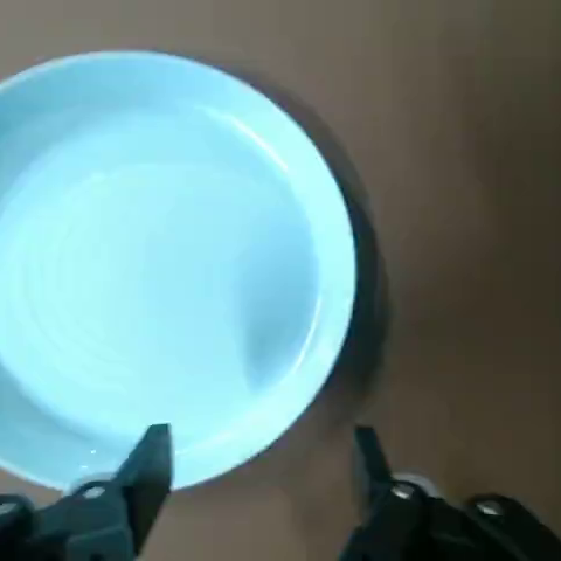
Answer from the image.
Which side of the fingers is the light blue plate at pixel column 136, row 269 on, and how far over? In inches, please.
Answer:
Left: 2.3 in.
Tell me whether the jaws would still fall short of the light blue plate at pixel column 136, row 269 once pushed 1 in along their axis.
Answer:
Yes.
